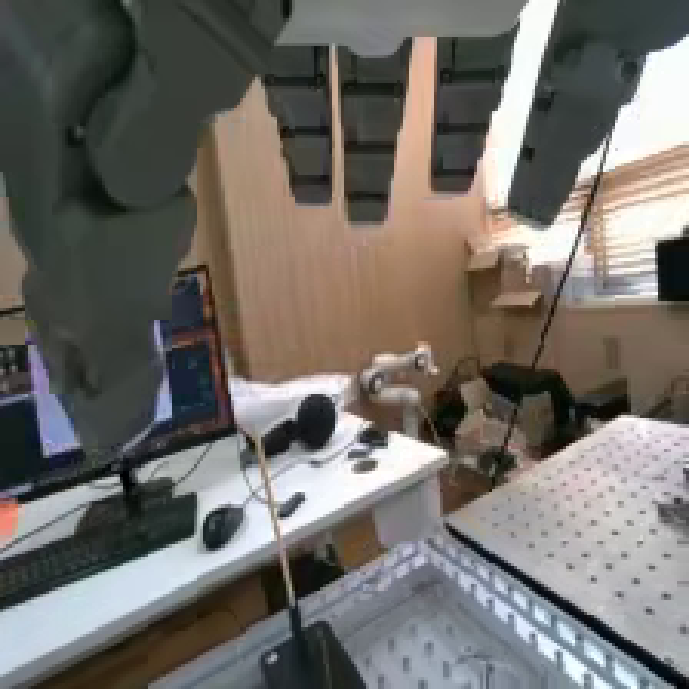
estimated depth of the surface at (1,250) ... 2.170 m
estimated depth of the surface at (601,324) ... 2.545 m
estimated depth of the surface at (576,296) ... 2.713 m
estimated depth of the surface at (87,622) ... 0.623 m
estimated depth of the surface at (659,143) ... 2.222 m
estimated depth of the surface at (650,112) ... 2.257 m
